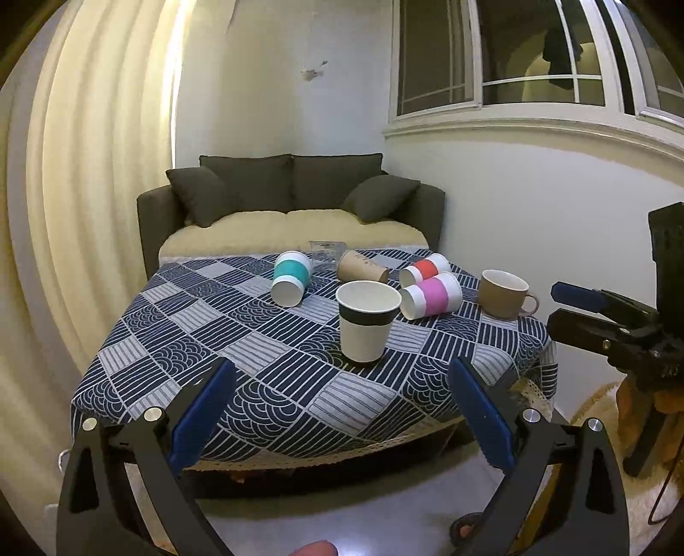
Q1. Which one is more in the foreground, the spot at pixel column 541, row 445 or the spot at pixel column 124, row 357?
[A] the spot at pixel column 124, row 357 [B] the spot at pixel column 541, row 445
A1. [B] the spot at pixel column 541, row 445

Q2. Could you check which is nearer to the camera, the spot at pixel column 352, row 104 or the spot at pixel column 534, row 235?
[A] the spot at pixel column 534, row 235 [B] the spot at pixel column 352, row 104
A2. [A] the spot at pixel column 534, row 235

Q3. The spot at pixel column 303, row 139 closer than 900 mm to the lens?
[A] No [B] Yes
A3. [A] No

